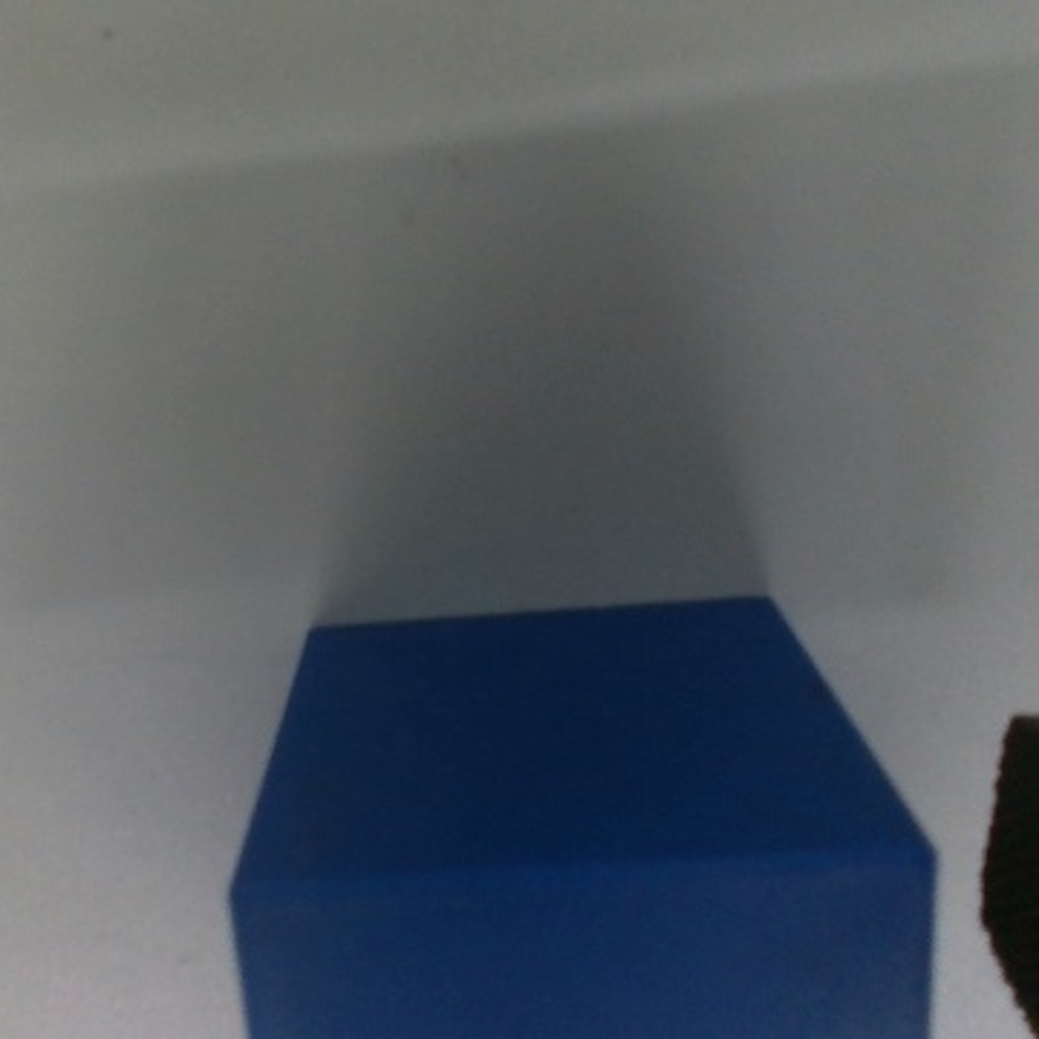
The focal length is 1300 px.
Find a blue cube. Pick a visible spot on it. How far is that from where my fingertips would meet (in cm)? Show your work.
Where the fingertips would meet: pixel (473, 840), depth ~ 11.9 cm
Blue cube: pixel (587, 847), depth ~ 10.6 cm
Forward = object depth - fingertip depth = 10.6 - 11.9 = -1.3 cm
Right of the fingertips ~ 0.9 cm
Down from the fingertips ~ -0.3 cm
Total distance = sqrt(forward**2 + right**2 + down**2) = sqrt((-1.3)**2 + 0.9**2 + (-0.3)**2) = 1.6 cm
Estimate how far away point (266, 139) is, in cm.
13.9
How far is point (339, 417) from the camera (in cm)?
14.8
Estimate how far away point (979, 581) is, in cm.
15.1
